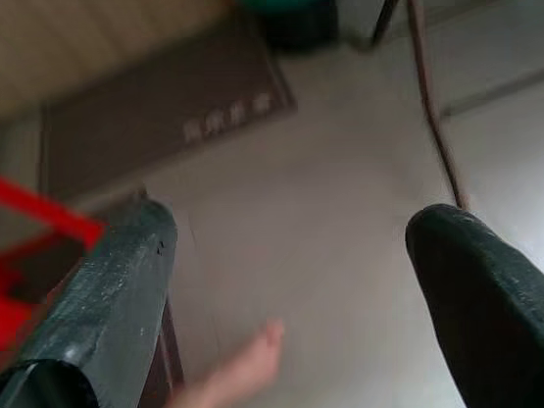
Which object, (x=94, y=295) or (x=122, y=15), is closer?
(x=94, y=295)

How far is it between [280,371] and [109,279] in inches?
26.44

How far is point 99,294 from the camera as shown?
6.2cm

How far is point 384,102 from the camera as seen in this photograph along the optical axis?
2.883 ft

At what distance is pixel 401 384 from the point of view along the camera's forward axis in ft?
2.031

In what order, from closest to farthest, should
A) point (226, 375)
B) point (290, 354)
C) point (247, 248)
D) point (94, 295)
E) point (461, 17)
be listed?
point (94, 295)
point (226, 375)
point (290, 354)
point (247, 248)
point (461, 17)

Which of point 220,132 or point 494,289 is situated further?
point 220,132

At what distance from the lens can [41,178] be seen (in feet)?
3.295

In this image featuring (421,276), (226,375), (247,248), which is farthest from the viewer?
(247,248)

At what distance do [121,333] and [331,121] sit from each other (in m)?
0.864

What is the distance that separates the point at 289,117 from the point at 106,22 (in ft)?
1.787

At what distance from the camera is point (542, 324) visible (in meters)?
0.059

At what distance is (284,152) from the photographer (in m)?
0.880

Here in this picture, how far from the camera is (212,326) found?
0.751 meters

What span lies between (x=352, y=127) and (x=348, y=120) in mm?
20

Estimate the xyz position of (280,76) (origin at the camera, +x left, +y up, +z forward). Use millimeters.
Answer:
(-21, 315, 990)

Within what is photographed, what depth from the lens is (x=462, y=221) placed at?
0.086 metres

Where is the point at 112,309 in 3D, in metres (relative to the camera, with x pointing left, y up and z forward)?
(0.025, -0.016, 0.061)

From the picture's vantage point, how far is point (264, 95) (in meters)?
0.973

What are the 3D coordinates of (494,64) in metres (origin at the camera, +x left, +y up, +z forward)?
(-0.485, 0.305, 0.868)

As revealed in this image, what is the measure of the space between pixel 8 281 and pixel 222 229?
1.470ft

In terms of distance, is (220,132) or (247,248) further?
(220,132)
